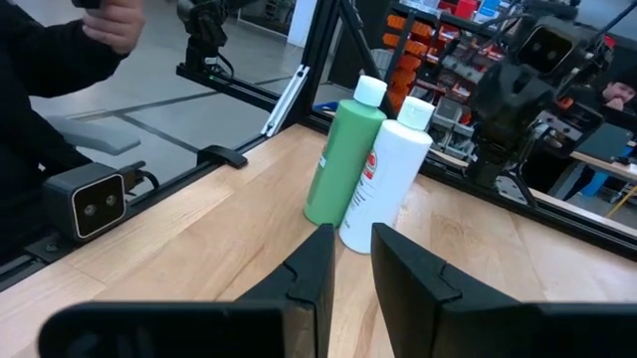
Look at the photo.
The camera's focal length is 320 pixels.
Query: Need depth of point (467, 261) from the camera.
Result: 38.7cm
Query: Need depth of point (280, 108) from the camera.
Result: 55.1cm
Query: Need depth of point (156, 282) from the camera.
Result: 23.9cm
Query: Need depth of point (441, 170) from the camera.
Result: 57.9cm
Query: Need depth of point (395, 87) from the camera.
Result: 250.0cm
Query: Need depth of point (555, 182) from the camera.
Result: 215.2cm
